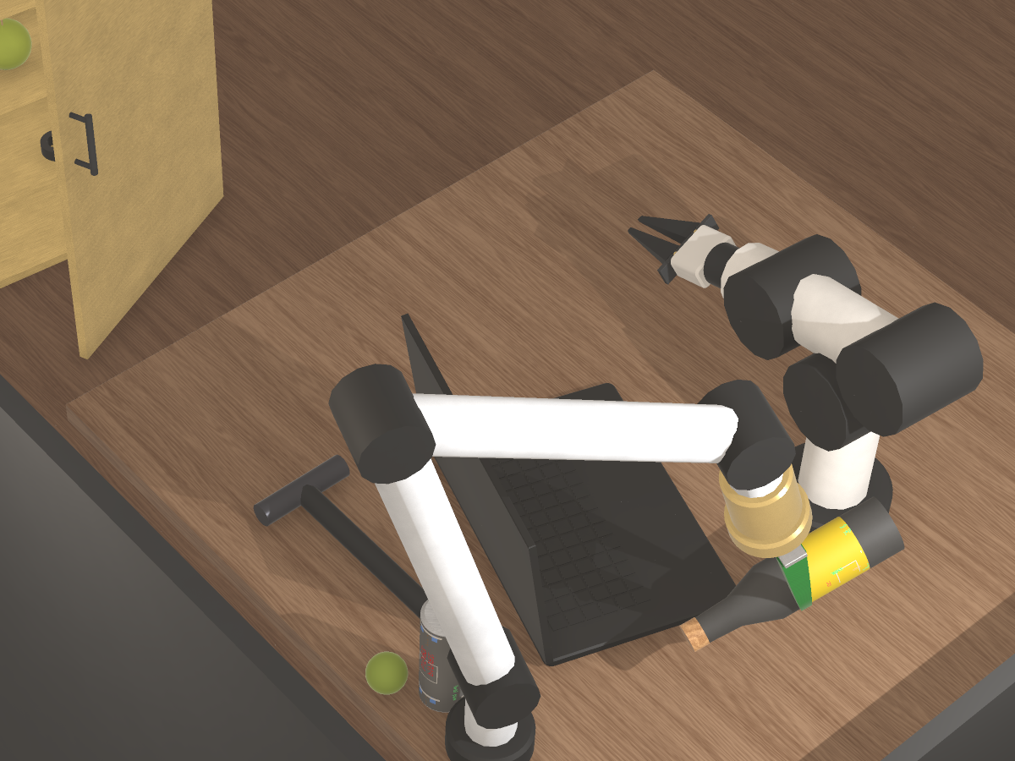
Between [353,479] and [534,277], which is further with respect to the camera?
[534,277]

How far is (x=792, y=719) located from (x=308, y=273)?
80.5 cm

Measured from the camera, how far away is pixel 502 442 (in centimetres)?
208.1

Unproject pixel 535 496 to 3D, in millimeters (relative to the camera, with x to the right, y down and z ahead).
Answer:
(30, 125, 2671)

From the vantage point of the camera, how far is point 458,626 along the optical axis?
2260mm

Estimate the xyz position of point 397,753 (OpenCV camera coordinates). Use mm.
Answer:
(-149, 503, 3352)

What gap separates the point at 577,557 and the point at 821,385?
32.2 centimetres

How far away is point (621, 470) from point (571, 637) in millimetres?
234

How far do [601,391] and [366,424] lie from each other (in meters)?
0.797

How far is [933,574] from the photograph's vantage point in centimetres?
263.6

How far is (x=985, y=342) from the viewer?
9.420 ft

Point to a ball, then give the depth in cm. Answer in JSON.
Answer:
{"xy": [386, 673], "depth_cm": 247.4}

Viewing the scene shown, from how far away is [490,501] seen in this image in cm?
247.7

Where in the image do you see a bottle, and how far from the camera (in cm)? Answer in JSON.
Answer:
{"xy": [827, 571], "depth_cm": 243.5}

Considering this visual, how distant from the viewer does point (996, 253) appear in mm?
4058

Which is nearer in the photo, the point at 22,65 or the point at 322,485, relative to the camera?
the point at 322,485

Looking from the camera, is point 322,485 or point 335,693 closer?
point 322,485

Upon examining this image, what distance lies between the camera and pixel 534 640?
8.317ft

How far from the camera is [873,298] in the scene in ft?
9.556
